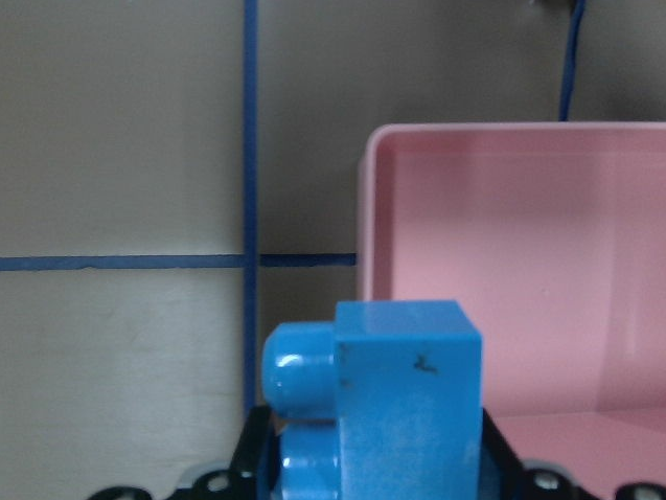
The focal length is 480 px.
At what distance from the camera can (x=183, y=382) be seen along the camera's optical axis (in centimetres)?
38.7

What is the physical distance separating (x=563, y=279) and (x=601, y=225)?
2.11 inches

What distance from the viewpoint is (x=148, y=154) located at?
1.188 feet

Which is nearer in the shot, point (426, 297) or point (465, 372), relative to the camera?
point (465, 372)

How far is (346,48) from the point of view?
36.3cm

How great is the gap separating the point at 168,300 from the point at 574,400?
34.7 centimetres

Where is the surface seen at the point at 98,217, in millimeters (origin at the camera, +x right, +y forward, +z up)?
(-176, 365, 25)

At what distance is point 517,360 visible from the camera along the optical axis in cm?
40.3

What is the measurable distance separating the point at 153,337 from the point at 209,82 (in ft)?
0.655

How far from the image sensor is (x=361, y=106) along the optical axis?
368mm

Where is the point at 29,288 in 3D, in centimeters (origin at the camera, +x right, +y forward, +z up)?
(-23.0, 36.8, -2.9)

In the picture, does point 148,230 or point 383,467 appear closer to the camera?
point 383,467

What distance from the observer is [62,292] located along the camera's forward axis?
1.215ft

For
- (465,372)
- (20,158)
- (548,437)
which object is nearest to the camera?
(465,372)

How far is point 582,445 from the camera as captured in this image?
370mm

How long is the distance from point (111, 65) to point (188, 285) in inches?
6.69

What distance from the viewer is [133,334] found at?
379 millimetres

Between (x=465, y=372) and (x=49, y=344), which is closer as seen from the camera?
(x=465, y=372)

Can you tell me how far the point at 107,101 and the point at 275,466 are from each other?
0.311 m

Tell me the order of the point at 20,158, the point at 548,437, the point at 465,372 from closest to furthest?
the point at 465,372, the point at 20,158, the point at 548,437

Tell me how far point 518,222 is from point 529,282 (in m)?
0.051

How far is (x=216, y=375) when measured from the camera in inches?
15.27

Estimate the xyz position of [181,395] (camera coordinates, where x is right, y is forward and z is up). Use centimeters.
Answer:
(-12.1, 38.8, -11.7)
